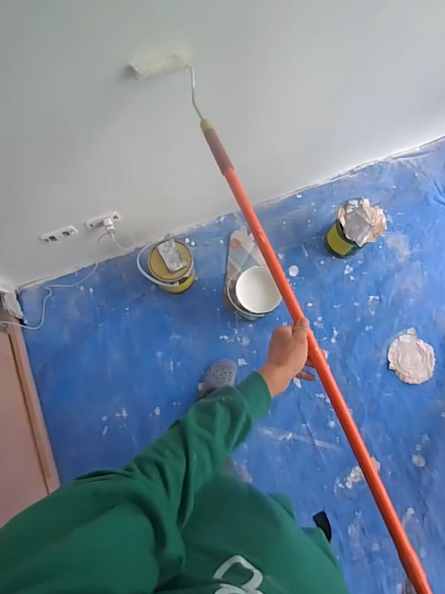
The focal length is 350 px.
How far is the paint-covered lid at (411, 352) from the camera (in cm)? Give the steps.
Opposite edges: (392, 340), (430, 378)
Physical span: about 21.0 cm
Span in pixels = sqrt((430 - 392)^2 + (378 - 340)^2) = 54 px
Depth = focal length * physical span / span in pixels = 350 * 21.0 / 54 = 136.1 cm
